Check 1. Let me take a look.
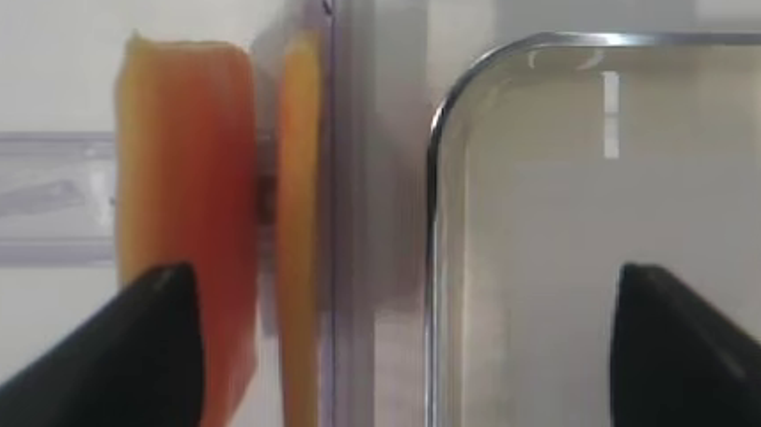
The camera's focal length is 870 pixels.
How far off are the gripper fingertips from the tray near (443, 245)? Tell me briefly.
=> From the end effector fingertips to the tray near (443, 245) it is 108 millimetres.
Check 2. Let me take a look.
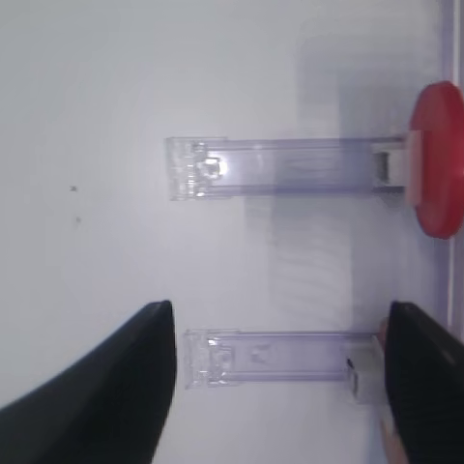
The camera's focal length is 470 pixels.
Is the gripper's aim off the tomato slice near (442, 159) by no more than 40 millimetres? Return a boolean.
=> False
